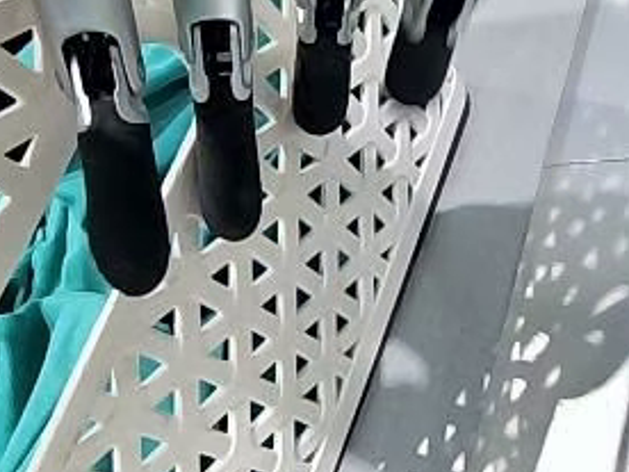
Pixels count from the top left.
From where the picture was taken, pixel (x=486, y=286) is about 0.22 m away.
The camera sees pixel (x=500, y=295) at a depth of 0.22 m.
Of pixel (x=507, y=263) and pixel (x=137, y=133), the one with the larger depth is pixel (x=507, y=263).
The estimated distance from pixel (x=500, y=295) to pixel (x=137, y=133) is 0.14 m.
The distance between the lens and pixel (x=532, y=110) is 0.24 m.
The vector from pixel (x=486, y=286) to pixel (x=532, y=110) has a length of 0.06 m.
